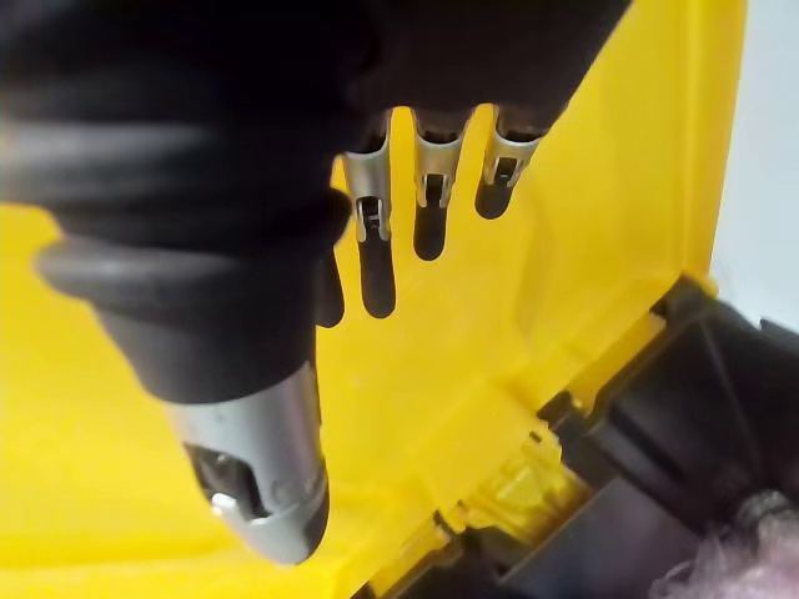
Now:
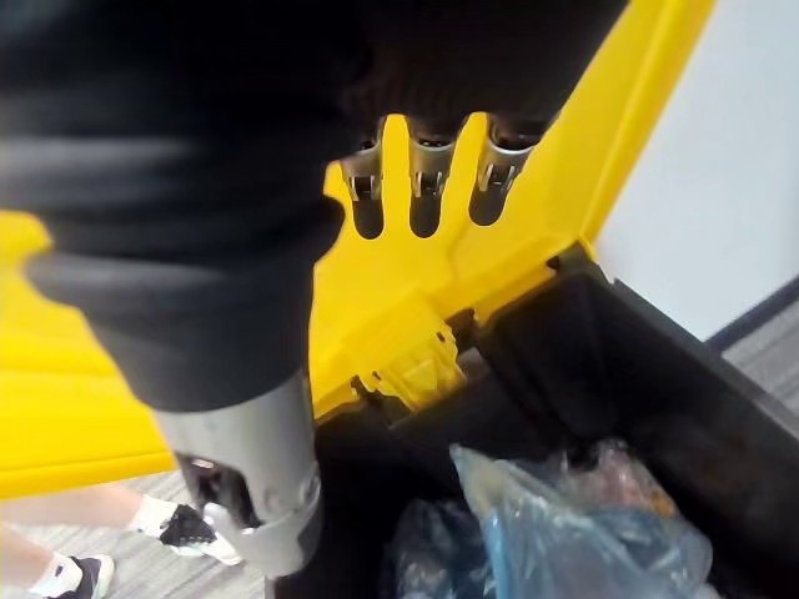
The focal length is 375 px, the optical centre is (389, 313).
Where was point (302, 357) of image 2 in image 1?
on the gripper
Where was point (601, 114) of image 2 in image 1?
[678, 107]
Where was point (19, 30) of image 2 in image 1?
on the gripper
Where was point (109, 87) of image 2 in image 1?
on the gripper
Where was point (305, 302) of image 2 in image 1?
on the gripper
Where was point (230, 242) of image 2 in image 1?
on the gripper
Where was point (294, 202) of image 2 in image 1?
on the gripper
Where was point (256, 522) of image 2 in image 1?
on the gripper
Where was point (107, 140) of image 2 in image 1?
on the gripper
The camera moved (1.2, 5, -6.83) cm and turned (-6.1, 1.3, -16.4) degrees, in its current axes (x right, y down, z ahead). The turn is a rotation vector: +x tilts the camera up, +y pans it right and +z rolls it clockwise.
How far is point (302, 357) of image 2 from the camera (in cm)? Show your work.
Same point in image 1: it moves with the camera, so can't triangulate
Depth by eye ≈ 7.6 cm
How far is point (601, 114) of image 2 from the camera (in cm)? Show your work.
Same point in image 1: (678, 107)
Lens distortion: small
Corrected for the turn = (678, 107) rotated by (6.1, -1.3, 16.4) degrees = (733, 152)
Parallax in x = 733 - 601 = 132 px
Pixels from centre = 733 - 389 = 344 px
Depth = (focal length * move right - pixels from centre * move ahead) / parallax = (375 * 1.2 - 344 * (-6.83)) / 132 = (450 - (-2349.52)) / 132 = 2799.52 / 132 = 21.2 cm
